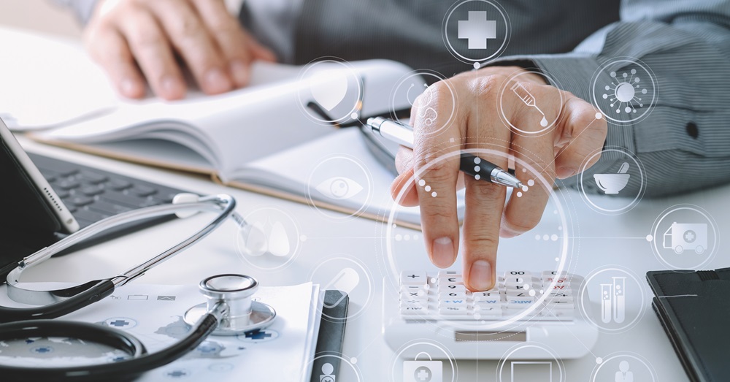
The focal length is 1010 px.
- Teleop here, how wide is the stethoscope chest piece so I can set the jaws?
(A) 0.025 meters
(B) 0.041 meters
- (B) 0.041 meters
